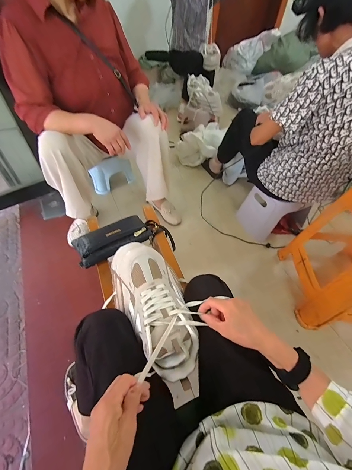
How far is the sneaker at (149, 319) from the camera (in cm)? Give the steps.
Opposite edges: (110, 261), (198, 385)
True span parallel to the image plane ~ 31.3 cm
Span in the image = sqrt((198 - 110)**2 + (385 - 261)**2) = 152 px
Focal length ~ 220 px
Depth = focal length * true span / span in the image = 220 * 31.3 / 152 = 45.3 cm
